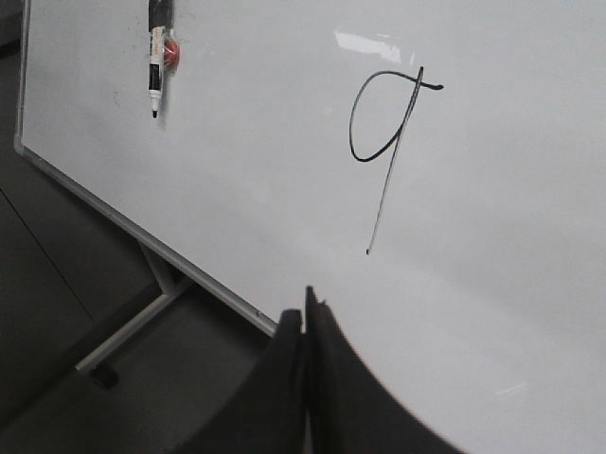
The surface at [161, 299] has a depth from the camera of 133.9 cm.
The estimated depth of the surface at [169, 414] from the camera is 118.7 cm.
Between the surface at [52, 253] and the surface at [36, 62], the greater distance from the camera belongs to the surface at [52, 253].
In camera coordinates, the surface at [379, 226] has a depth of 41.2 cm.
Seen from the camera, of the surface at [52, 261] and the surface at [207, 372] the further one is the surface at [207, 372].
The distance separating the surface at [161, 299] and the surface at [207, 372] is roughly 24.7 cm.
